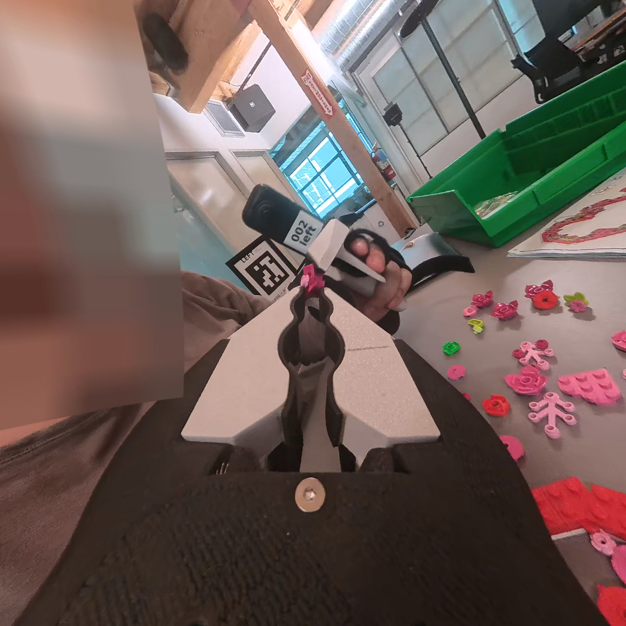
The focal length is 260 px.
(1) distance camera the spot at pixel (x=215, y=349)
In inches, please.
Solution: 3.6 inches
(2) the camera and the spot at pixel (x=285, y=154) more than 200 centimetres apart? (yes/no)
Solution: Yes
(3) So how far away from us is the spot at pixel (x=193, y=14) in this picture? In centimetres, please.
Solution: 252.7 centimetres
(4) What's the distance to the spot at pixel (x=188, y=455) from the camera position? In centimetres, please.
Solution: 6.1 centimetres
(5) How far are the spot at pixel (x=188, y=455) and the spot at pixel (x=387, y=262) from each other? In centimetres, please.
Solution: 21.7 centimetres
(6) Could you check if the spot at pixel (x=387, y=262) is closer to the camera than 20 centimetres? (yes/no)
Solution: No
